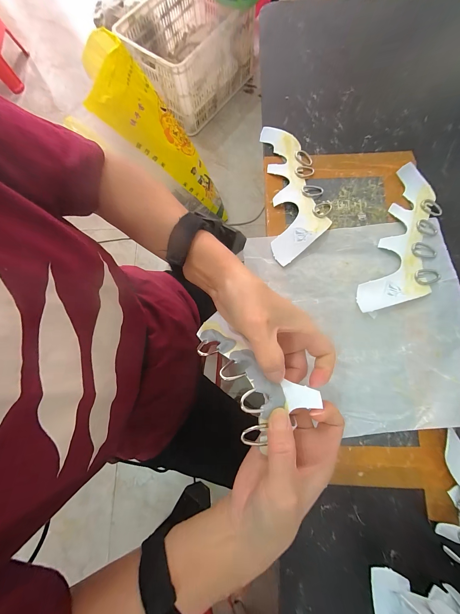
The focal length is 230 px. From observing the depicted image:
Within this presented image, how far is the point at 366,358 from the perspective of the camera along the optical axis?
0.281 metres

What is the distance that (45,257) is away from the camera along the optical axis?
0.563 ft

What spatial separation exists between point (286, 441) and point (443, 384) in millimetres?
234

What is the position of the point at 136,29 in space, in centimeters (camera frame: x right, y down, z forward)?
(-45.8, -135.5, 111.6)

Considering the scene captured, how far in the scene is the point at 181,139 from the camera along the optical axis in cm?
82.1

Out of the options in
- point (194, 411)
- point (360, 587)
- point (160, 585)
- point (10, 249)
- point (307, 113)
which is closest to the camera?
point (10, 249)

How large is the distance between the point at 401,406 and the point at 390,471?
0.072 meters

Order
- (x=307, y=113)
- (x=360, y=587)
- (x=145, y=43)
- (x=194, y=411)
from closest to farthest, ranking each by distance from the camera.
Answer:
(x=360, y=587)
(x=307, y=113)
(x=194, y=411)
(x=145, y=43)

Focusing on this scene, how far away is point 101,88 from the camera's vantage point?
1.998 feet

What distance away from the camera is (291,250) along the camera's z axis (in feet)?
0.999

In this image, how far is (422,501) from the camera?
0.252m

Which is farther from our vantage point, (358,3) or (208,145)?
(208,145)

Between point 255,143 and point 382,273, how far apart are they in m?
1.202

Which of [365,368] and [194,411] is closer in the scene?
[365,368]

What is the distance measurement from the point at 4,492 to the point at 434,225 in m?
0.512

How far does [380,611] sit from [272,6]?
89.2 cm

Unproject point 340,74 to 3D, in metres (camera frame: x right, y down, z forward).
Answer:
(0.183, -0.384, 0.378)

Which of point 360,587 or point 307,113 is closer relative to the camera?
point 360,587

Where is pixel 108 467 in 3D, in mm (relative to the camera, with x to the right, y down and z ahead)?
(-514, 676, 964)

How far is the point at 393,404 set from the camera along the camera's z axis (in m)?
0.268

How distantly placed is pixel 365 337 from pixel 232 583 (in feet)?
0.872

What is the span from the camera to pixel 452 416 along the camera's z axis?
10.06 inches

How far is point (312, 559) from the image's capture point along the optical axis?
241mm
